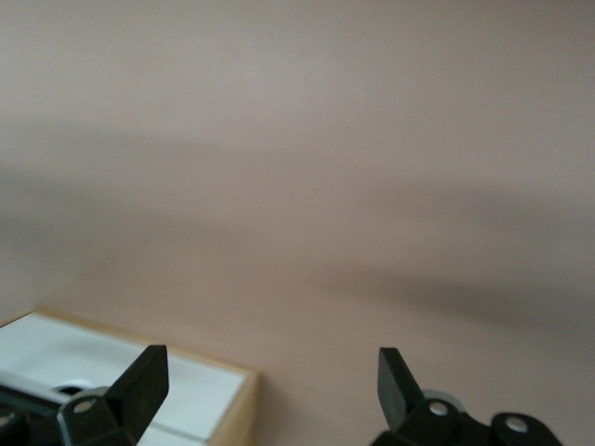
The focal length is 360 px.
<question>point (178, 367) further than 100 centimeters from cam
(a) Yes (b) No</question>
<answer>(b)</answer>
